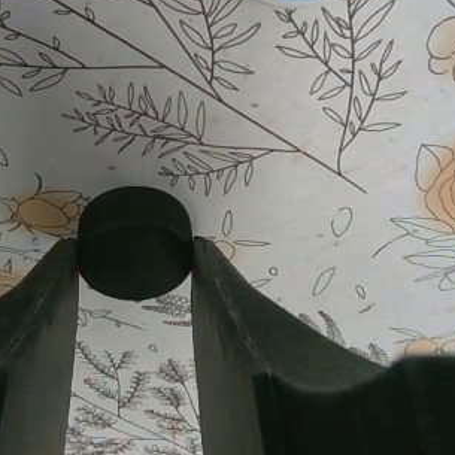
- true width of the black round plastic cap (m): 0.03
- depth of the black round plastic cap (m): 0.14
